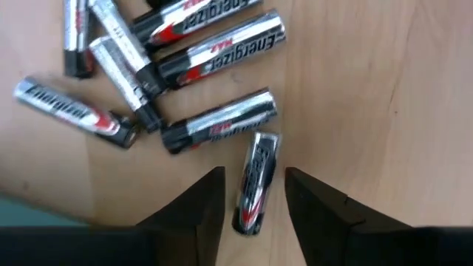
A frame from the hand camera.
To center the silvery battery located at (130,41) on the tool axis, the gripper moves 5.2 cm left and 5.8 cm up.
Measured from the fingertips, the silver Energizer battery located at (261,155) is 1.4 cm away.
